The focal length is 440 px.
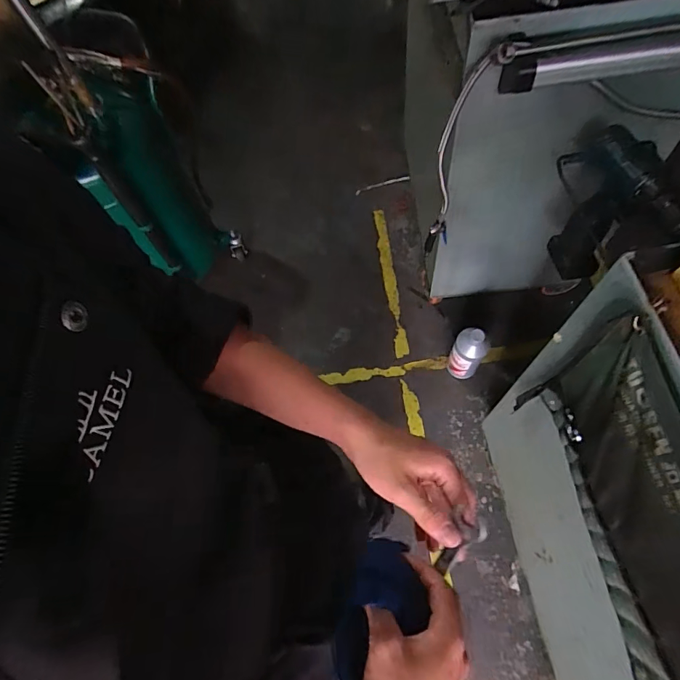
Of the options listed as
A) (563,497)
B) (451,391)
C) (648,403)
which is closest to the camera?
(648,403)

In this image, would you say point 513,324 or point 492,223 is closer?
point 492,223

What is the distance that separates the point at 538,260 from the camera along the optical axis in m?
1.20

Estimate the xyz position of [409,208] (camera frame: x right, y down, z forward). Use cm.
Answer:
(28.6, -54.3, 180.8)

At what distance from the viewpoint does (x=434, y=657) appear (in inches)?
12.66

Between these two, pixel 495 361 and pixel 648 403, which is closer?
pixel 648 403

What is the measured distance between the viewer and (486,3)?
2.226 feet

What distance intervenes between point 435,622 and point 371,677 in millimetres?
65

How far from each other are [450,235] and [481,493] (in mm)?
771

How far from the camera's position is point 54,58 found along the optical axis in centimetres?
94.6

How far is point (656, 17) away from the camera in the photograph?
67.0cm

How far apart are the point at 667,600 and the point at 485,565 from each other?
0.86 meters

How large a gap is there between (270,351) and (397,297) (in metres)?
1.21

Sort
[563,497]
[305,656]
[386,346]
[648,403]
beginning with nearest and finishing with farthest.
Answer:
[305,656] → [648,403] → [563,497] → [386,346]

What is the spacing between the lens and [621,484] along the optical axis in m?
0.52

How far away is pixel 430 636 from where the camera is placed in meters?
0.34

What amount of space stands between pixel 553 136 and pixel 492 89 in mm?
204

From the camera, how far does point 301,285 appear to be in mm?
1714

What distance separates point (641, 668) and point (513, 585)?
70.7 cm

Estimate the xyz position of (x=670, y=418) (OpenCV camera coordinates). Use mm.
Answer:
(340, 81, 450)

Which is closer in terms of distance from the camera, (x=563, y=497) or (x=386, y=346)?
(x=563, y=497)

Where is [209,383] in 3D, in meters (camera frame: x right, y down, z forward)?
(-0.121, 0.040, 0.408)

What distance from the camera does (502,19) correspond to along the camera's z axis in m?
0.67
